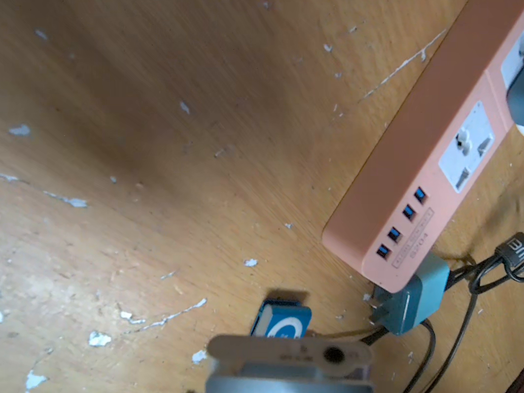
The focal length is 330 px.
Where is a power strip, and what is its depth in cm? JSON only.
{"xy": [450, 125], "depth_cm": 15.2}
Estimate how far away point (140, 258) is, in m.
0.131
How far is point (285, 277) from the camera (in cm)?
17.9
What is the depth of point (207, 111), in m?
0.122
